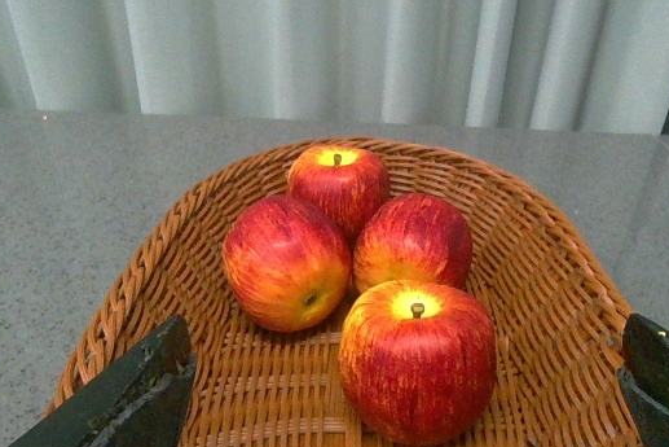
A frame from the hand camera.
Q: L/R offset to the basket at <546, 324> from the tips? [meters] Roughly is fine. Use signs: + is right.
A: 0.09
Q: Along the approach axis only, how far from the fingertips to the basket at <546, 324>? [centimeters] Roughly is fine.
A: 13
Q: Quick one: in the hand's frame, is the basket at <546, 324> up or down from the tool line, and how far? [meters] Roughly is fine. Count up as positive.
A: -0.12
